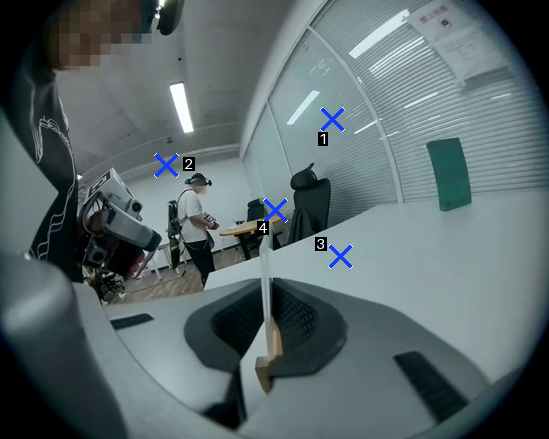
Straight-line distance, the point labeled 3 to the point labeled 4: 2.17 m.
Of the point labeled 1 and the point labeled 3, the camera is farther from the point labeled 1.
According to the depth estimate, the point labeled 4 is 2.47 m from the camera.
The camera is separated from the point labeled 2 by 3.17 m.
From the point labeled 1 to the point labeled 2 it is 4.47 m.
